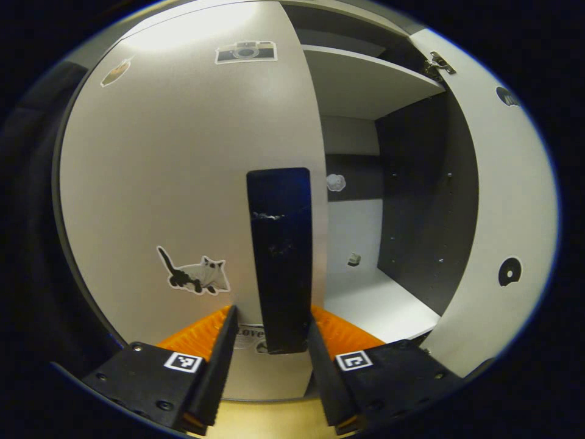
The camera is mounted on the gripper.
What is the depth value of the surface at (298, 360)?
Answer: around 0.163 metres
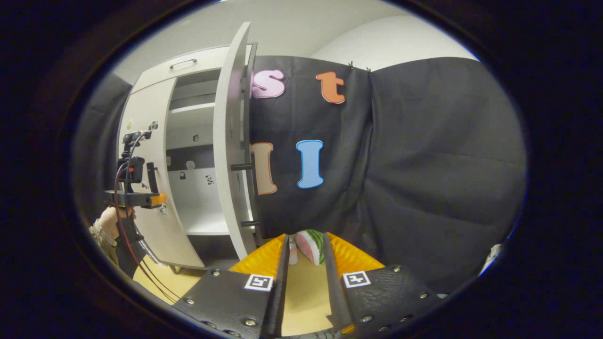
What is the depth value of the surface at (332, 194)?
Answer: around 0.764 metres
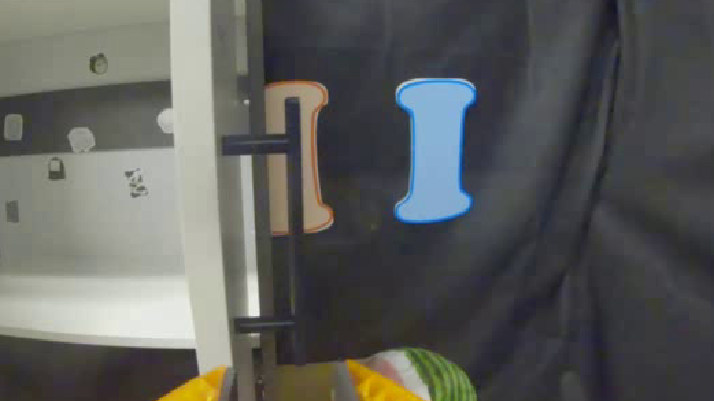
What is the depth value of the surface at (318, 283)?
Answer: around 0.716 metres
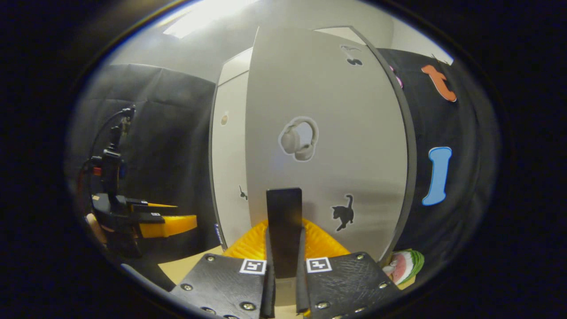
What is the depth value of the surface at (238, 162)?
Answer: around 0.322 metres
